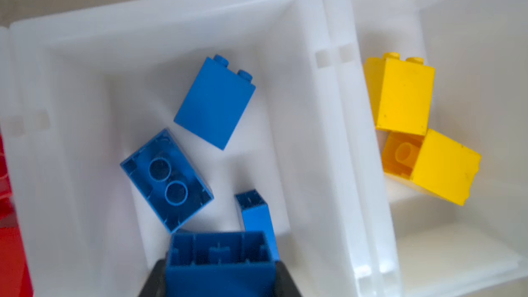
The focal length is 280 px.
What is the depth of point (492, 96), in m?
0.172
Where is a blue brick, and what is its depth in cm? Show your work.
Position in the image: (160, 171)
Opposite edges: (143, 146), (193, 214)
Size in the image = √((193 - 143)² + (214 - 146)²) = 84 px
Actual size ≈ 4.6 cm
Depth = focal length · actual size / size in the image = 280 · 4.6 / 84 = 15.3 cm
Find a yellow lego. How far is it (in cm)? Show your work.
Position in the image: (399, 80)
Opposite edges: (391, 130), (400, 60)
Size in the image = √((400 - 391)² + (130 - 60)²) = 71 px
Actual size ≈ 3.8 cm
Depth = focal length · actual size / size in the image = 280 · 3.8 / 71 = 15.0 cm
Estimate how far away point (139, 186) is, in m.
0.159
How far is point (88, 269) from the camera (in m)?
0.104
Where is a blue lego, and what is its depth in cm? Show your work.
Position in the image: (217, 99)
Opposite edges: (198, 135), (232, 72)
Size in the image = √((232 - 198)² + (135 - 72)²) = 72 px
Actual size ≈ 3.7 cm
Depth = focal length · actual size / size in the image = 280 · 3.7 / 72 = 14.4 cm
